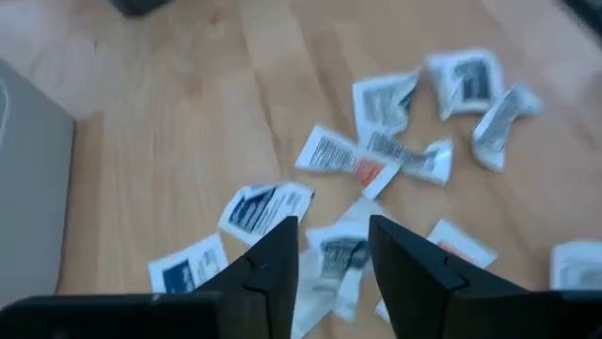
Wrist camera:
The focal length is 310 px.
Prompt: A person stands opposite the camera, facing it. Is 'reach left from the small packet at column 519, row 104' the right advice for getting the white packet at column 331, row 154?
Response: No

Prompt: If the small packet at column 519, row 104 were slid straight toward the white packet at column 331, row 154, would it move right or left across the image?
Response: Left

